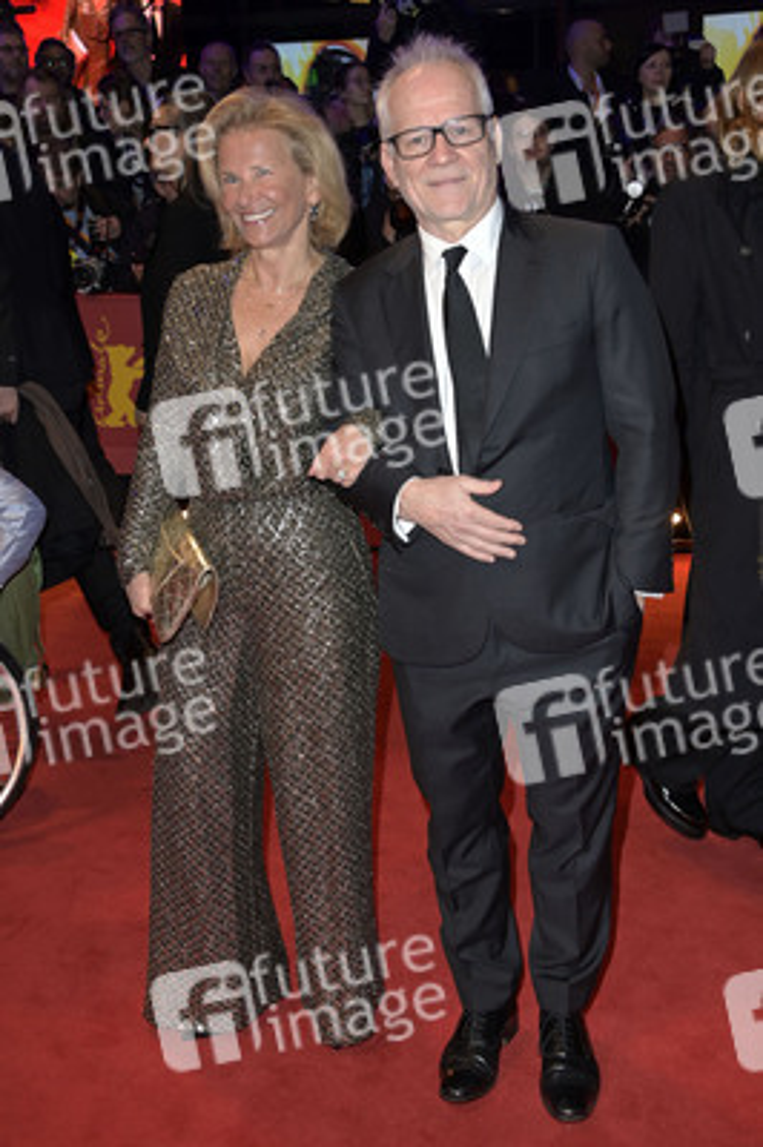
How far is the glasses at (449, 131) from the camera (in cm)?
193.9
